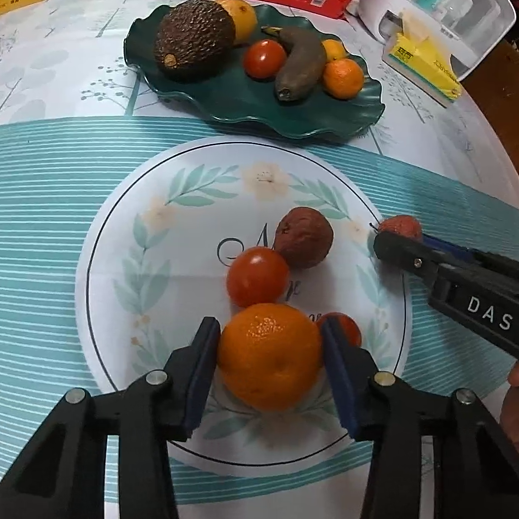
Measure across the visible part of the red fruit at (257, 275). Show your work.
Real size ≈ 2.9 cm
Edge pixels: (226, 281), (288, 270)
Size in pixels = √((288 - 226)² + (281 - 270)²) = 63 px
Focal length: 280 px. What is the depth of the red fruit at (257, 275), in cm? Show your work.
Depth = focal length × real size / size in pixels = 280 × 2.9 / 63 = 12.9 cm
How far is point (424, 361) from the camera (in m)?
0.164
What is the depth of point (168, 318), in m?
0.126
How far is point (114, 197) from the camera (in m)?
0.138
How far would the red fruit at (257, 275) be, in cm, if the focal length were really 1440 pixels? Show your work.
Depth = focal length × real size / size in pixels = 1440 × 2.9 / 63 = 66.3 cm
